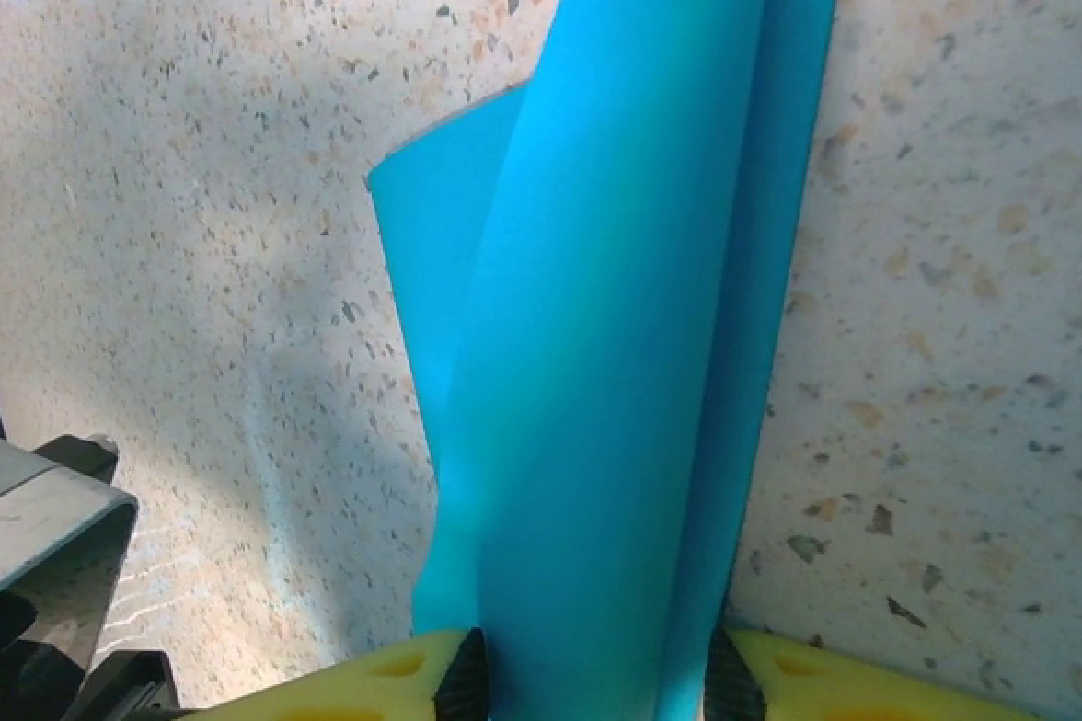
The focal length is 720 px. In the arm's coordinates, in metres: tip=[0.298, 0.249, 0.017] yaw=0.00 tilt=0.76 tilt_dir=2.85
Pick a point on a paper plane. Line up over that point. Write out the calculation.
Paper plane: pixel (604, 317)
Where the gripper would land: (598, 664)
Gap right in the image ≈ 0.005 m
Gap up in the image ≈ 0.046 m
Image right, in the arm's axes = (cos(yaw), sin(yaw)) = (cos(0.00), sin(0.00)) = (1.000, 0.000)
Image up, in the arm's axes = (-sin(yaw), cos(yaw)) = (0.000, 1.000)
Move = gap right × image right + gap up × image up = 0.005 × (1.000, 0.000) + 0.046 × (0.000, 1.000) = (0.005, 0.046) m
New position = tip + move = (0.298, 0.249) + (0.005, 0.046) = (0.303, 0.295) m
Length of the move = √(0.005² + 0.046²) = 0.046 m
Lined up already (within 0.02 m)? 0.046 ≥ 0.02, so no
